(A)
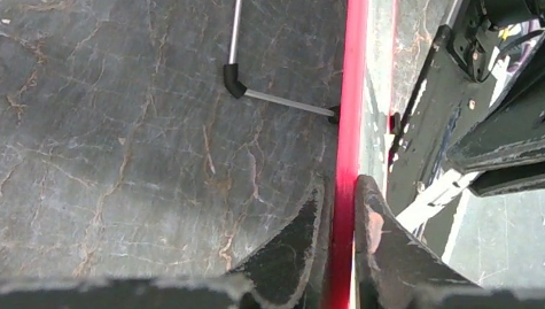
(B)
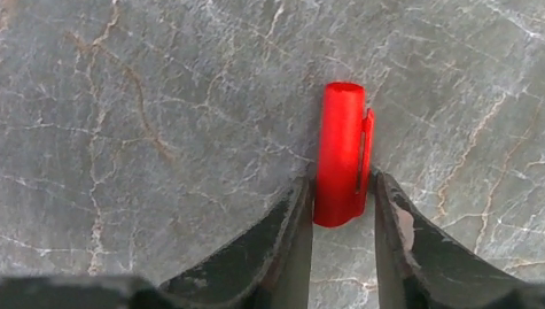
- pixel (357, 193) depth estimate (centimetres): 14.7
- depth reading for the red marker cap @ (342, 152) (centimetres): 13.8
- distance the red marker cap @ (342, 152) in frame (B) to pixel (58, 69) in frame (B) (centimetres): 8.4
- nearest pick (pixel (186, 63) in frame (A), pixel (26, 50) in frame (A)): pixel (26, 50) in frame (A)
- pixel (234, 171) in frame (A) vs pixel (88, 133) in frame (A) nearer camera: pixel (88, 133) in frame (A)
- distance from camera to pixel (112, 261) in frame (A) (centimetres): 32.2
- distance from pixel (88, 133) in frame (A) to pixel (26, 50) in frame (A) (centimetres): 5.7
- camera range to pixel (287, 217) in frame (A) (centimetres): 39.5
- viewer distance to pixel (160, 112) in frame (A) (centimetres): 33.9
